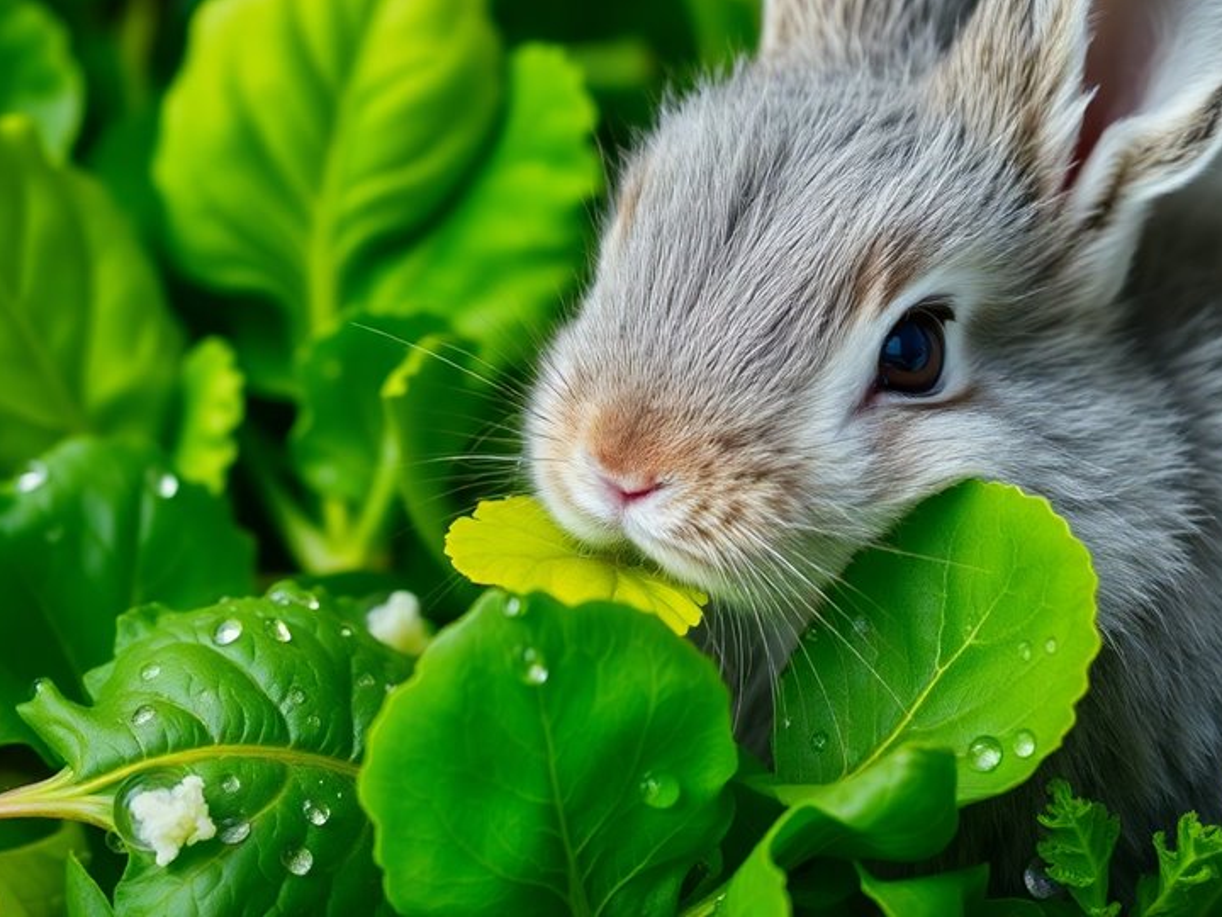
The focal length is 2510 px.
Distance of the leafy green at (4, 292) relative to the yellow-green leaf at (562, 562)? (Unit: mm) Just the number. 158
